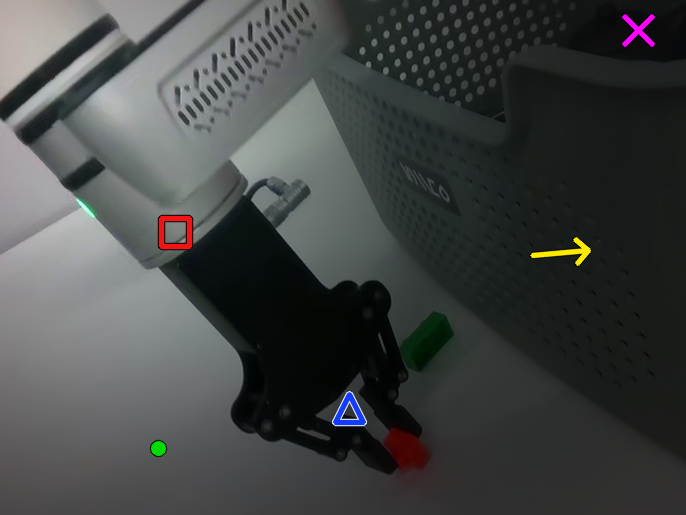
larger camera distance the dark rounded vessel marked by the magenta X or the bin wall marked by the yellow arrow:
the dark rounded vessel
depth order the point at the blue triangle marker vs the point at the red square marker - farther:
the point at the blue triangle marker
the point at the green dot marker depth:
47 cm
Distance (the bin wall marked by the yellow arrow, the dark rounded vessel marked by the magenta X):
30 cm
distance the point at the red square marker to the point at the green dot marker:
23 cm
